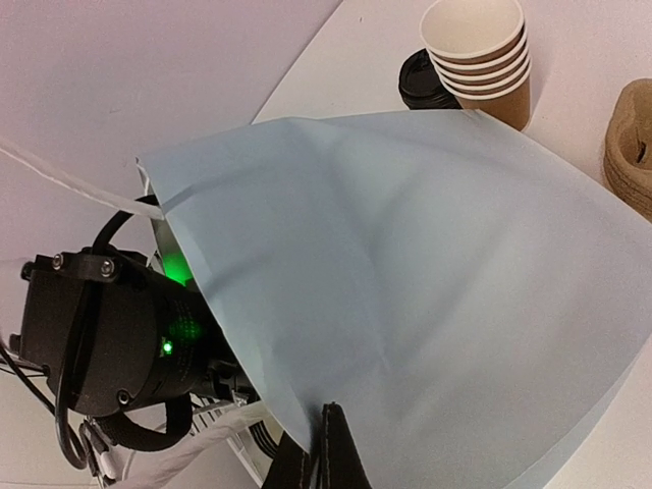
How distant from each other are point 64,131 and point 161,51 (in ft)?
0.627

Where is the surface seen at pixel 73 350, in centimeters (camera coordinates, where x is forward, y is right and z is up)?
(9.1, -8.0, -3.4)

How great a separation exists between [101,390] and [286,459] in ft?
0.216

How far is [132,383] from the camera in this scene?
8.9 cm

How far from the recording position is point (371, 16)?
1.672 feet

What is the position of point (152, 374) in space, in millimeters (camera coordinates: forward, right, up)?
(92, -50, -39)

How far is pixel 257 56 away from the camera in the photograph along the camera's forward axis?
0.548 meters

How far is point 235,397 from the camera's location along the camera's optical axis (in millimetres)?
163

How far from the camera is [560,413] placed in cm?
17.7

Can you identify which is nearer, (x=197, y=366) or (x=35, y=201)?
(x=197, y=366)

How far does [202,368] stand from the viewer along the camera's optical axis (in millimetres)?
136

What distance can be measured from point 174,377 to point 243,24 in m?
0.580

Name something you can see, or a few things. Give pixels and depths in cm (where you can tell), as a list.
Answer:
- stacked cups [489,61]: 21.3 cm
- white paper bag [408,265]

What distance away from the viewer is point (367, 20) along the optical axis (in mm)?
512

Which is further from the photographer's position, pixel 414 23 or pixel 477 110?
pixel 414 23

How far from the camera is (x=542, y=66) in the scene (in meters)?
0.310

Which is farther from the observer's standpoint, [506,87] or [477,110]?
[477,110]

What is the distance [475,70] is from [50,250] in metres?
0.630
